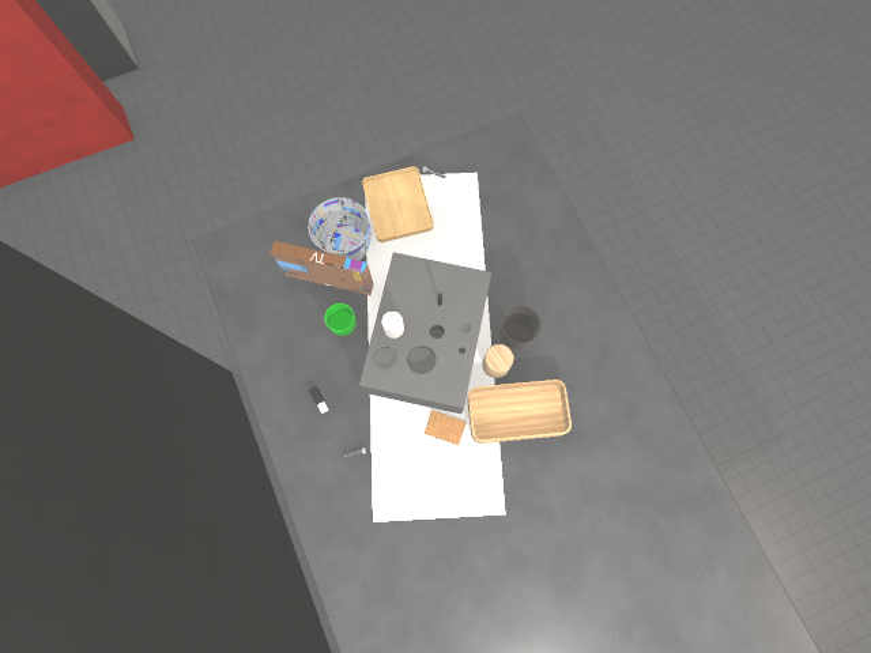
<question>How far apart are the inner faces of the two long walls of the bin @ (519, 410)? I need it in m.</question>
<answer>0.078 m</answer>
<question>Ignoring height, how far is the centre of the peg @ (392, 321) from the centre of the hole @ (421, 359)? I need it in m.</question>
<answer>0.064 m</answer>
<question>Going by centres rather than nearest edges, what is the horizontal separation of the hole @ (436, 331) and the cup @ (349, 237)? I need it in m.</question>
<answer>0.231 m</answer>
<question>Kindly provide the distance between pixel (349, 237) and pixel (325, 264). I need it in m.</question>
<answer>0.134 m</answer>
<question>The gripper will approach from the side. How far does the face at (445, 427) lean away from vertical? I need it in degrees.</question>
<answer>90°</answer>
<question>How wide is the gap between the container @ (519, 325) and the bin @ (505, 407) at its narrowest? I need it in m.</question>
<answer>0.053 m</answer>
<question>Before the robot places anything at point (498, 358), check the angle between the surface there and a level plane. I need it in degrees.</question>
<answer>0°</answer>
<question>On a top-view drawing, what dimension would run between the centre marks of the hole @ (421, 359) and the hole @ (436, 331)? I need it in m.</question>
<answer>0.049 m</answer>
